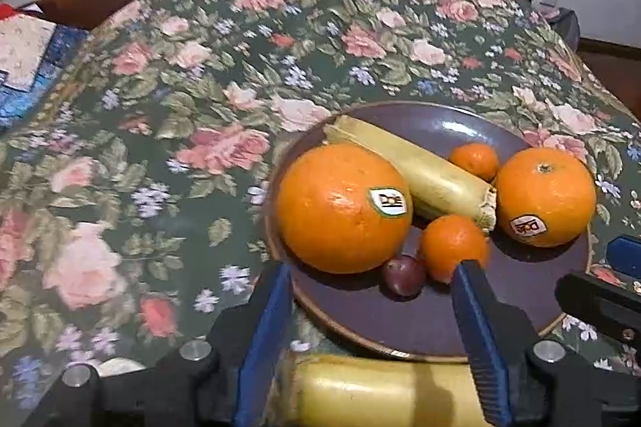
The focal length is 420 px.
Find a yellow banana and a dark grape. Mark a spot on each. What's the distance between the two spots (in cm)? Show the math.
Yellow banana: at (393, 397), depth: about 14.8 cm
Dark grape: at (403, 276), depth: about 19.8 cm
Gap in the image plane: about 3.9 cm
Depth gap = 19.8 - 14.8 = 5.0 cm
Distance = sqrt(gap in the image plane^2 + depth gap^2) = sqrt(3.9^2 + 5.0^2) = 6.3 cm
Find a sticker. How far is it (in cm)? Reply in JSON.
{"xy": [388, 202], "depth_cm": 19.1}
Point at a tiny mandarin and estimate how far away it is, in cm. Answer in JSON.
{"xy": [475, 162], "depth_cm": 25.1}
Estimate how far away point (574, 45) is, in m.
1.417
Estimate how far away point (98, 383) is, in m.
0.060
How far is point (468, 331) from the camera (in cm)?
9.2
